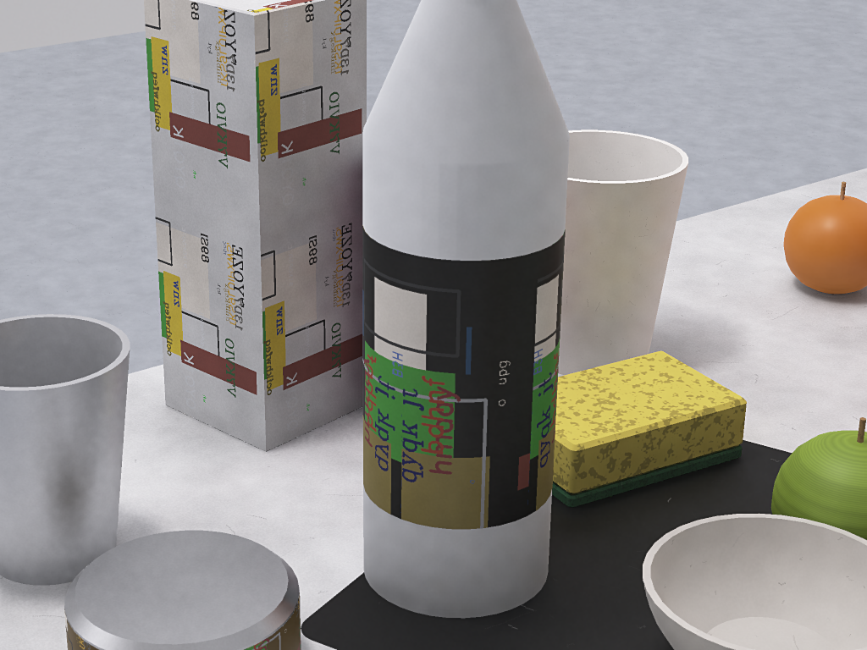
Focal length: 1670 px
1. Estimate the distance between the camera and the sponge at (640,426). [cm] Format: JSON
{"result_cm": 74.1}
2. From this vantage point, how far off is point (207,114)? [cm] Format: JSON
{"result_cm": 73.6}
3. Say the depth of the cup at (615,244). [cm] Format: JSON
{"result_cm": 82.0}
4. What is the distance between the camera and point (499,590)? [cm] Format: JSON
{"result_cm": 65.4}
